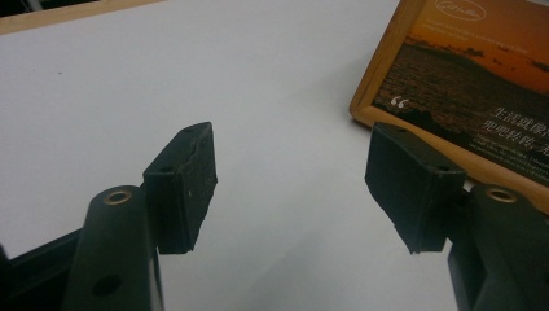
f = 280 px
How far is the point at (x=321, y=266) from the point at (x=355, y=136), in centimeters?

10.8 centimeters

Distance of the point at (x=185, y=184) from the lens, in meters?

0.077 meters

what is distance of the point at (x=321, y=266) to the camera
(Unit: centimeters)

14.5 centimeters

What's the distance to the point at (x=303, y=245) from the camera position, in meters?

0.152 meters

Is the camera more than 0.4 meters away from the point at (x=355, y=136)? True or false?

false

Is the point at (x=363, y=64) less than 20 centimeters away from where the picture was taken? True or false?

false

